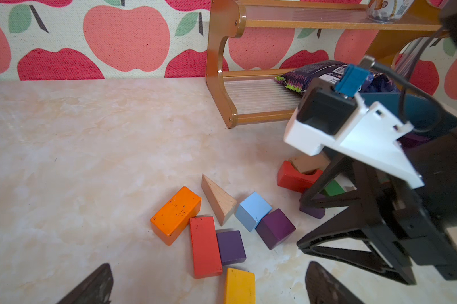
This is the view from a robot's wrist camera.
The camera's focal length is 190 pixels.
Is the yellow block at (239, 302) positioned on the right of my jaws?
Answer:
Yes
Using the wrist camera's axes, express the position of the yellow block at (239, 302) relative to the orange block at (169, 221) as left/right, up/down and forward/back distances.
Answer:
0.073 metres right, then 0.064 metres down, then 0.031 metres back
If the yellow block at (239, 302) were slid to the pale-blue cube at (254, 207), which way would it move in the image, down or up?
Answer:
Up
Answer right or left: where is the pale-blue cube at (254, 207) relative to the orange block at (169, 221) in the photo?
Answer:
Right
